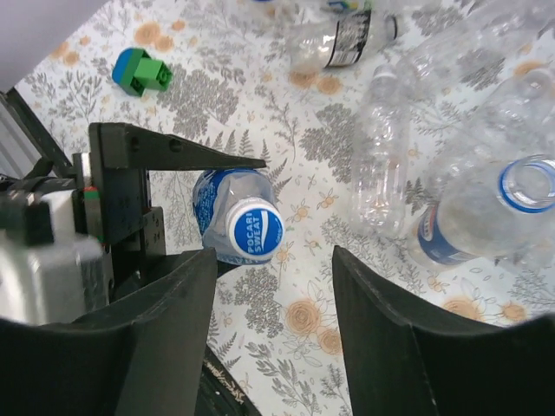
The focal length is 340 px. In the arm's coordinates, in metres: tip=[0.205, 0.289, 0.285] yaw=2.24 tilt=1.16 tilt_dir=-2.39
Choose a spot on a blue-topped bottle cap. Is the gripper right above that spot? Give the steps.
Blue-topped bottle cap: pixel (255, 224)
Going straight down, the gripper lands at: (322, 290)
Offset right in the image ≈ -0.012 m
Offset up in the image ≈ 0.017 m
Image right, in the arm's axes = (cos(yaw), sin(yaw)) = (cos(2.24), sin(2.24)) = (-0.620, 0.784)
Image up, in the arm's axes = (-sin(yaw), cos(yaw)) = (-0.784, -0.620)
Move = offset right × image right + offset up × image up = -0.012 × (-0.620, 0.784) + 0.017 × (-0.784, -0.620) = (-0.006, -0.020) m
Target = tip + move = (0.205, 0.289) + (-0.006, -0.020) = (0.199, 0.269) m
Distance to move = √((-0.006)² + (-0.020)²) = 0.021 m
Lined up (within 0.02 m)? 0.021 ≥ 0.02, so no
